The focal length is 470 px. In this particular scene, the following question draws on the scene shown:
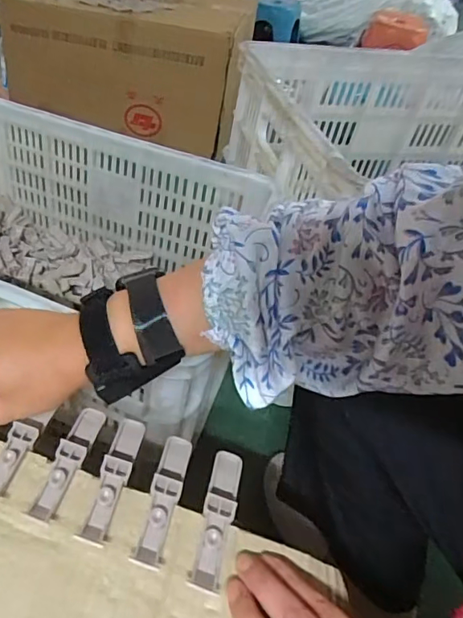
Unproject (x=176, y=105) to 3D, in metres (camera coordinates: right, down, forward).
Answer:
(-0.144, -0.537, 1.179)

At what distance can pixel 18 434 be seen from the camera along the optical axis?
359 mm

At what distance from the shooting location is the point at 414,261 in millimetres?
258

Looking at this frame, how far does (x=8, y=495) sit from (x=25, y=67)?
1.206m

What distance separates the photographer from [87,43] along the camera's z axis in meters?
1.064

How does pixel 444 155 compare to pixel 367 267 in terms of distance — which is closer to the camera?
pixel 367 267

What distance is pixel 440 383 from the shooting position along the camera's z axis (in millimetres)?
322

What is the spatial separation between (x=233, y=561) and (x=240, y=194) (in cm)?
48.0

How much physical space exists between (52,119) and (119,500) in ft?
1.930

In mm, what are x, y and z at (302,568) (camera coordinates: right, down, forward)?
(43, 166, 346)

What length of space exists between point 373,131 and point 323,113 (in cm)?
12.8

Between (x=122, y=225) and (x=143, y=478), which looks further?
(x=122, y=225)

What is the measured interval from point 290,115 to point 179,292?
0.400m

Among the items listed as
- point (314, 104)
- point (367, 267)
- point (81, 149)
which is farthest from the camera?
point (314, 104)

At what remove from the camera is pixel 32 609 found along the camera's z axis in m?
0.294

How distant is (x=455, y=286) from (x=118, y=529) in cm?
26.0

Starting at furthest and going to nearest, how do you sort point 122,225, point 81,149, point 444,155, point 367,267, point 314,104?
1. point 444,155
2. point 314,104
3. point 122,225
4. point 81,149
5. point 367,267

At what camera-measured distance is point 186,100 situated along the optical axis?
116.7cm

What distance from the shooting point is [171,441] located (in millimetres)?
389

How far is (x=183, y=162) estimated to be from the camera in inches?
26.50

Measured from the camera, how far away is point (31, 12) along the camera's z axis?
3.341ft

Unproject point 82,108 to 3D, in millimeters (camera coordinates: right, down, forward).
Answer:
(-423, -576, 1245)
